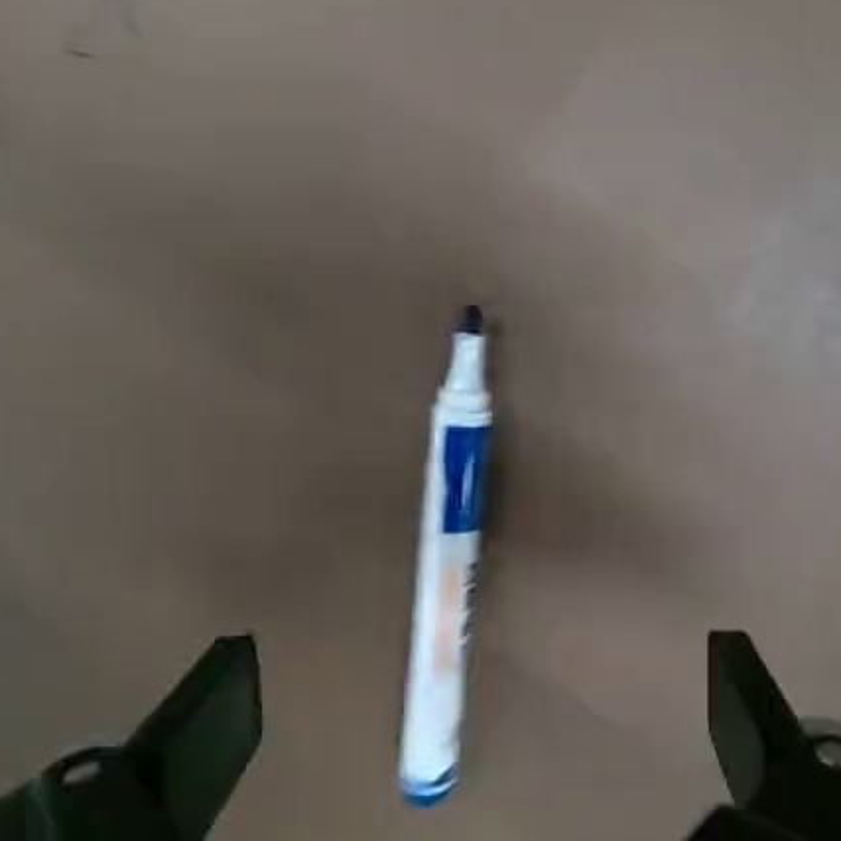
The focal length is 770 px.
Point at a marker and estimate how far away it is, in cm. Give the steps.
Position in the image: (461, 408)
Opposite edges: (424, 805), (471, 307)
Size in the image = √((471 - 424)² + (805 - 307)²) = 500 px
True size ≈ 13.6 cm
Depth = focal length × true size / size in the image = 770 × 13.6 / 500 = 20.9 cm
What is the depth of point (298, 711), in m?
0.219
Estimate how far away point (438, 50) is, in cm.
19.3
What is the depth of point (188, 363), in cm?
20.8
